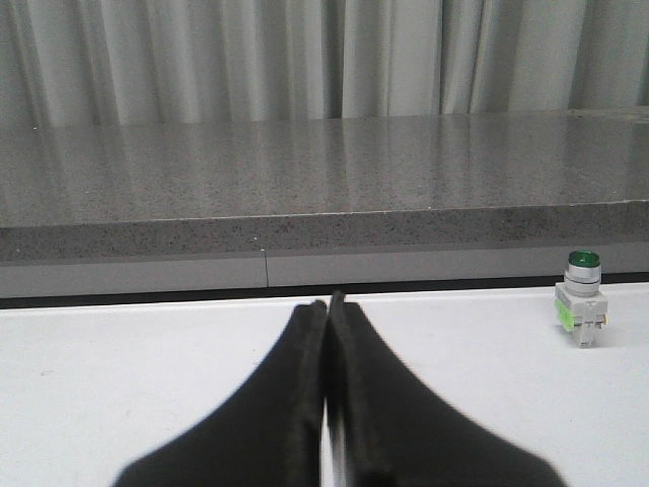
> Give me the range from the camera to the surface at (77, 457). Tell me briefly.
It's roughly 35.0 cm from the lens.
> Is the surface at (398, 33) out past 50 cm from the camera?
yes
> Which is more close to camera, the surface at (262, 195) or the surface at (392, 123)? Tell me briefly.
The surface at (262, 195) is nearer.
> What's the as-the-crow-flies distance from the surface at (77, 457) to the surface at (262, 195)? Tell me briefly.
Approximately 32.0 cm.
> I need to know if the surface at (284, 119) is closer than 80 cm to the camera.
no
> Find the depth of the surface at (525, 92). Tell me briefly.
The depth is 111.3 cm.
